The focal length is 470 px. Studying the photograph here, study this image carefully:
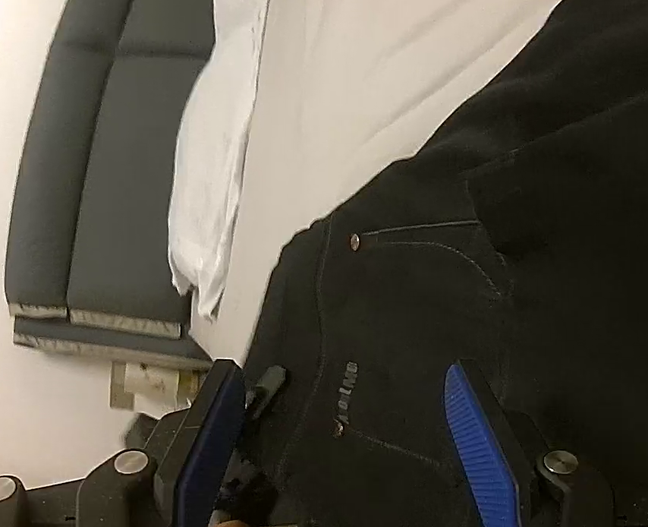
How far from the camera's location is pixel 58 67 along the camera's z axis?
1.571 m

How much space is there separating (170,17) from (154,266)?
0.998 m

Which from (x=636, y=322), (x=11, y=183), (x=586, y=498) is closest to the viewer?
(x=586, y=498)

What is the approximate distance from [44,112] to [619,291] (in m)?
1.963

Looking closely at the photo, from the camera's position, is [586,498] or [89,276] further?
[89,276]

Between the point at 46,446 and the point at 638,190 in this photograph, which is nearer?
the point at 638,190

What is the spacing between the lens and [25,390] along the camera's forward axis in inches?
60.17

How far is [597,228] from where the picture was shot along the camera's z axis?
12.1 cm

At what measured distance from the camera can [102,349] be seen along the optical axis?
1552mm

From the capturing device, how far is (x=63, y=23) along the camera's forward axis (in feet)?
5.117

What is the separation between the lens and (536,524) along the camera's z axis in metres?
0.065

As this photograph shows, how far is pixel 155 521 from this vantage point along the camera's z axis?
0.218 ft

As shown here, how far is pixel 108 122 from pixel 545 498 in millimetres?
1868

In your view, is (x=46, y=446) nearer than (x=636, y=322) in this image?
No

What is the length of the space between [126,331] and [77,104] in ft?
2.940

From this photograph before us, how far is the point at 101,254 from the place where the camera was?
5.162 ft

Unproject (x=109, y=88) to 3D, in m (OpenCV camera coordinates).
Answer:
(-0.847, -0.680, 1.624)

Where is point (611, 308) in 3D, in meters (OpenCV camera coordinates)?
(0.080, 0.013, 0.114)

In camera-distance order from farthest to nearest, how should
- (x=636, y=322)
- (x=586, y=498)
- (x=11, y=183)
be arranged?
1. (x=11, y=183)
2. (x=636, y=322)
3. (x=586, y=498)

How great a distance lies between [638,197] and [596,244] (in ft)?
0.064

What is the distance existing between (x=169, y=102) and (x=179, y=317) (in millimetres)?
812

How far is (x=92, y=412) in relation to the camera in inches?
63.81

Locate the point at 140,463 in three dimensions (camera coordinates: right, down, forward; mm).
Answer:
(-34, 36, 75)
